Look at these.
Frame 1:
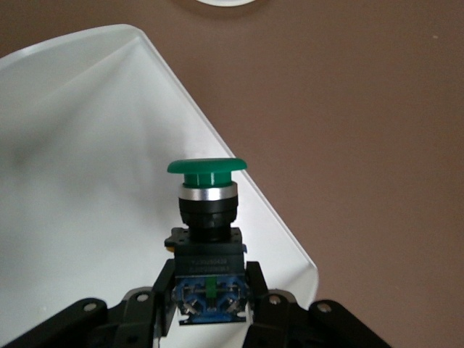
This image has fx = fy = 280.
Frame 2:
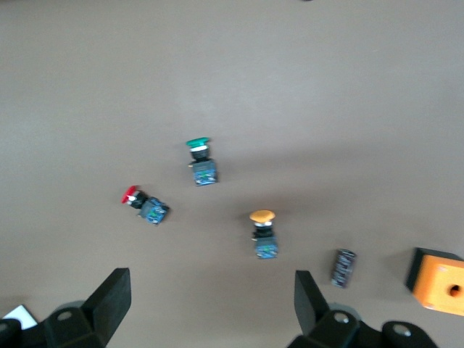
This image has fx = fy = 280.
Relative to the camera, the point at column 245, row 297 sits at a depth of 0.535 metres.
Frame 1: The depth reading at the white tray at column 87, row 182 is 0.223 metres.
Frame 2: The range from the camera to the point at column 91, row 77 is 0.487 metres.
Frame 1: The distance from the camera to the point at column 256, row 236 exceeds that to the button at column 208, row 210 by 0.121 metres.
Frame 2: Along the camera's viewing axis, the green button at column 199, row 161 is 0.476 metres out.
